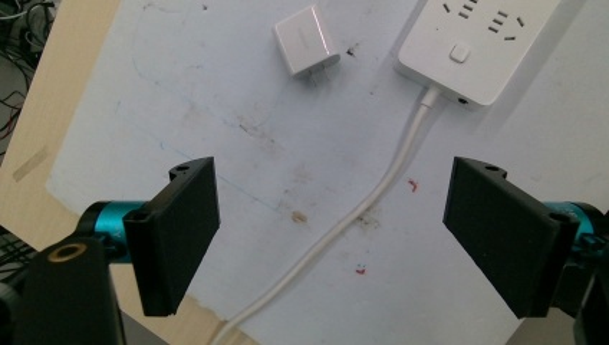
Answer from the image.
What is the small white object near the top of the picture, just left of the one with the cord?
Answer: It is a white plug-in charger with metal prongs.
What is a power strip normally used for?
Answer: It is used to supply electricity to several plugged-in devices from one wall outlet.
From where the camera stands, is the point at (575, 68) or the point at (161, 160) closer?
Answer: The point at (575, 68)
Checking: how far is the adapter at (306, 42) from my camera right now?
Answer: 0.267 meters
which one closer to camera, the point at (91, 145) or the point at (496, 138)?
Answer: The point at (496, 138)
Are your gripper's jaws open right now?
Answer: Yes, the two black jaws are spread apart.
